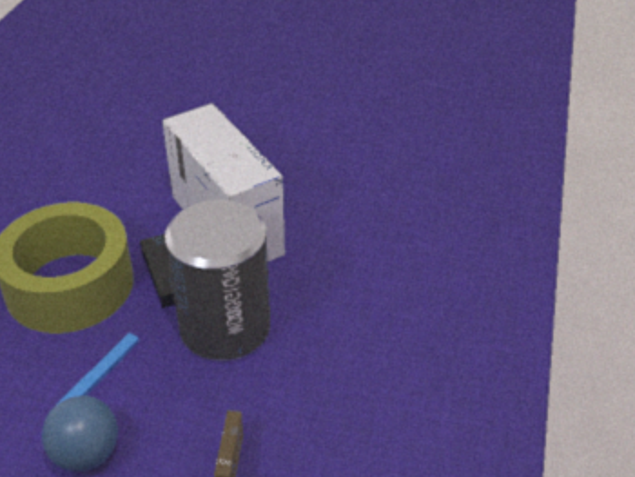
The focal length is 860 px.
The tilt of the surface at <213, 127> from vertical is 90°.
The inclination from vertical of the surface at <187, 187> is 0°.
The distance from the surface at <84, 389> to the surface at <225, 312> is 0.125 m.
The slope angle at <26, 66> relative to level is 0°.
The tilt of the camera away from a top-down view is 47°.
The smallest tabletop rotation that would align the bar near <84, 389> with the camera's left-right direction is 59°.
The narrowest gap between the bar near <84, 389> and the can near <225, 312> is 0.033 m.
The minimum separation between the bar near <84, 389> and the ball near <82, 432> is 0.019 m.
